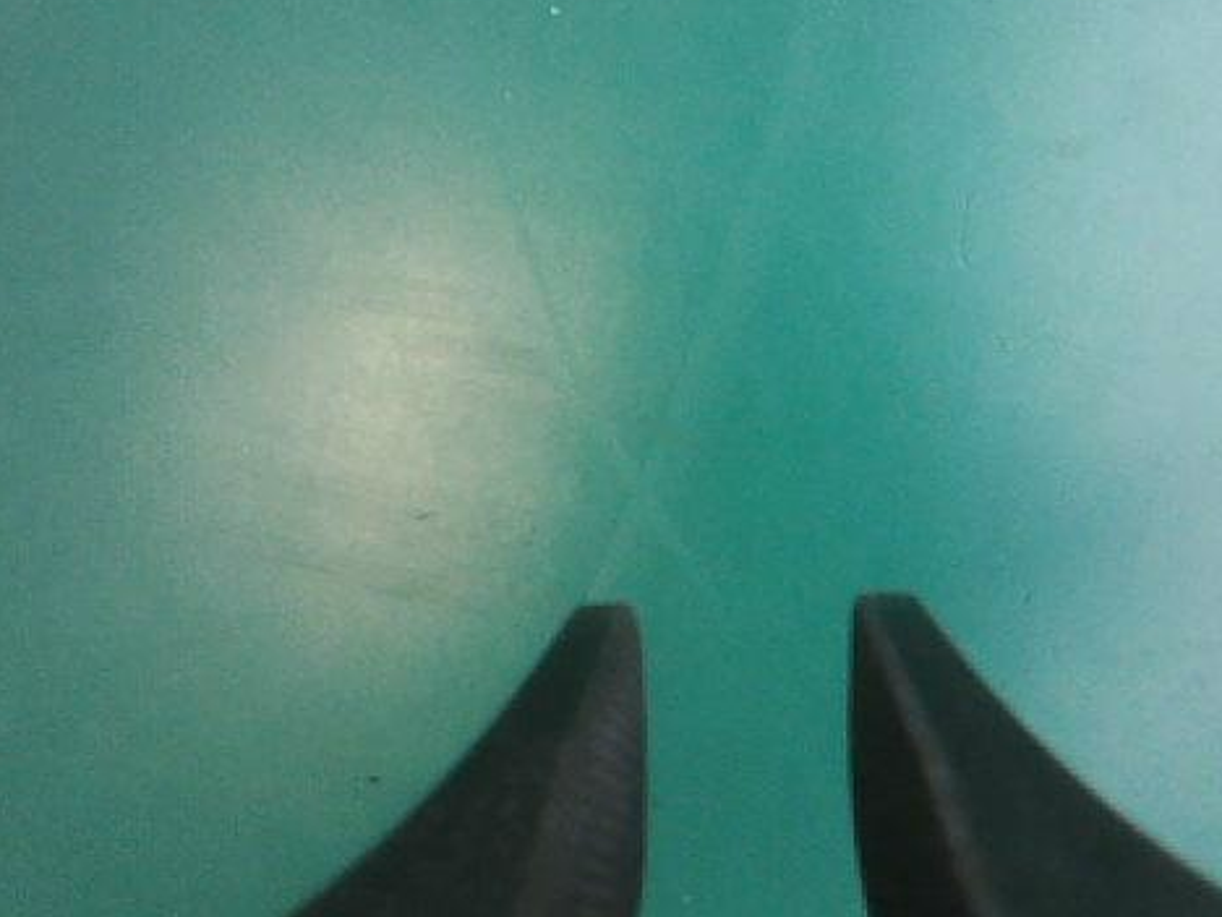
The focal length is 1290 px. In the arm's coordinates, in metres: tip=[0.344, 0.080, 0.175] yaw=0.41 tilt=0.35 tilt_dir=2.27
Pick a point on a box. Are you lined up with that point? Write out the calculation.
Box: at (742, 620)
Going straight down, the gripper lands at: (803, 524)
Error right in the picture ~ -0.011 m
Error up in the picture ~ -0.017 m
Picture right, in the arm's axes = (cos(yaw), sin(yaw)) = (cos(0.41), sin(0.41)) = (0.917, 0.399)
Picture up, in the arm's axes = (-sin(yaw), cos(yaw)) = (-0.399, 0.917)
Move = error right * picture right + error up * picture up = -0.011 * (0.917, 0.399) + (-0.017) * (-0.399, 0.917) = (-0.003, -0.020) m
Goal = tip + move = (0.344, 0.080) + (-0.003, -0.020) = (0.341, 0.060) m
Length of the move = sqrt((-0.003)**2 + (-0.020)**2) = 0.02022 m
Lined up (within 0.02 m)? 0.02022 >= 0.02, so no
